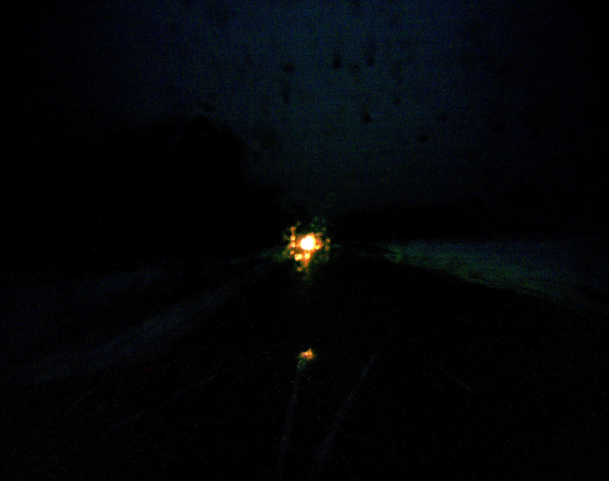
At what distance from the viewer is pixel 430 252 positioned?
65.4 feet

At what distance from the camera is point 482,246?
68.1 feet

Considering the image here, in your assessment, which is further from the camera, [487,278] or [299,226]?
[299,226]

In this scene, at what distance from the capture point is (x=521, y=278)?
880 centimetres

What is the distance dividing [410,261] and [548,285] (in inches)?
395

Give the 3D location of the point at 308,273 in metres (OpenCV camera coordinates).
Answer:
(0.13, 1.51, 10.42)

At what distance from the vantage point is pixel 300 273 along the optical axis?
35.8 feet

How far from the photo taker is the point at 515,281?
8.71m

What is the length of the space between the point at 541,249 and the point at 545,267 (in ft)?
27.4

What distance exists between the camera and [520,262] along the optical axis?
11.4 meters

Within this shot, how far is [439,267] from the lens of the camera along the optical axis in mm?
13642

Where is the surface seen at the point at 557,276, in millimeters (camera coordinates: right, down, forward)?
(10095, 1324, 8571)

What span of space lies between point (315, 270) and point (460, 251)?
13.5m

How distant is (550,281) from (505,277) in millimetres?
1329

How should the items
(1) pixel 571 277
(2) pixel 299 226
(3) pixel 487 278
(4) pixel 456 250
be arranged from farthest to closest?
(2) pixel 299 226
(4) pixel 456 250
(3) pixel 487 278
(1) pixel 571 277

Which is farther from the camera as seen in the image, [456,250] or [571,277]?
[456,250]

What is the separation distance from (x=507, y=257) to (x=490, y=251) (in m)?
3.58

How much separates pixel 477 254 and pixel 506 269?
18.2ft

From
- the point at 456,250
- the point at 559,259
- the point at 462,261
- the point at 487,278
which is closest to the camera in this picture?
the point at 487,278

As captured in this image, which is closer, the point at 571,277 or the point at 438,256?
the point at 571,277

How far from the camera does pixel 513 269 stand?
34.0 ft

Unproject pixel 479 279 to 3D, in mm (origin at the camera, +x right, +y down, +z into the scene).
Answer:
(8254, 1716, 10148)

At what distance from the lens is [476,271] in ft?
36.1
